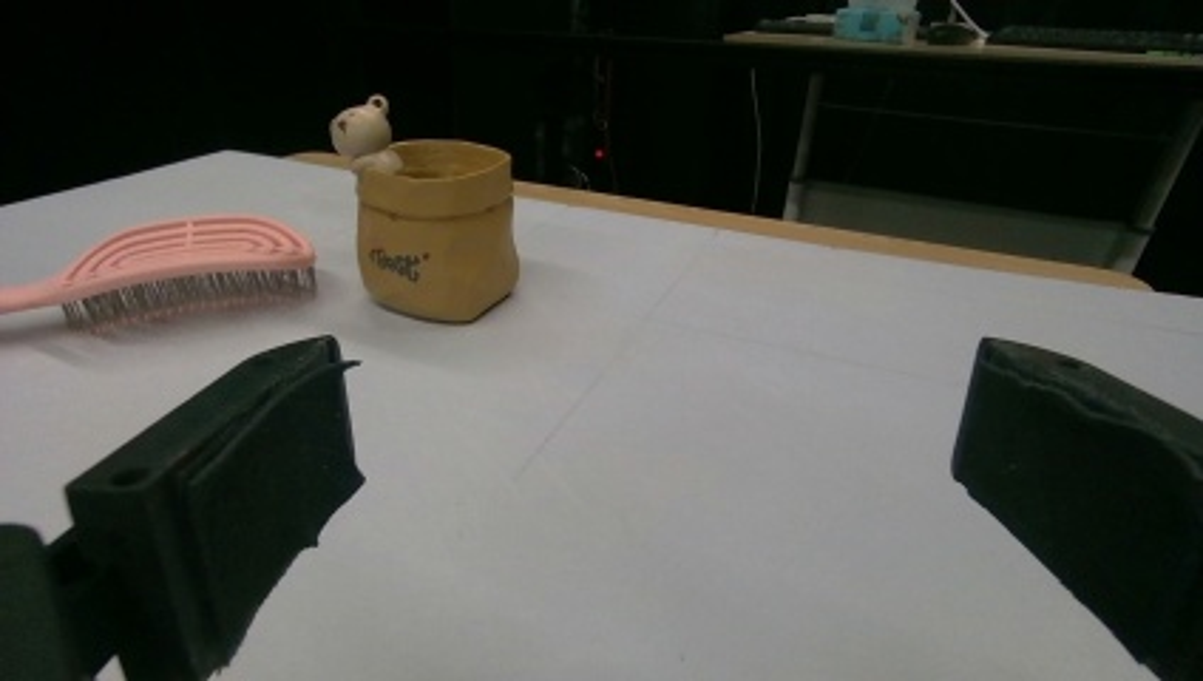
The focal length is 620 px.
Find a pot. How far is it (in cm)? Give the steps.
Pixel: (432, 225)
Edge pixels: (358, 231), (512, 231)
Apparent size = 512 - 358 = 154 px
True size ≈ 7.6 cm
Depth = focal length * true size / apparent size = 620 * 7.6 / 154 = 30.6 cm
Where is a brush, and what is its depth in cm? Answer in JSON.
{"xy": [171, 262], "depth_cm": 30.1}
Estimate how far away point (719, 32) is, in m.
1.499
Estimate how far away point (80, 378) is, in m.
0.271
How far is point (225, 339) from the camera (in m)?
0.303
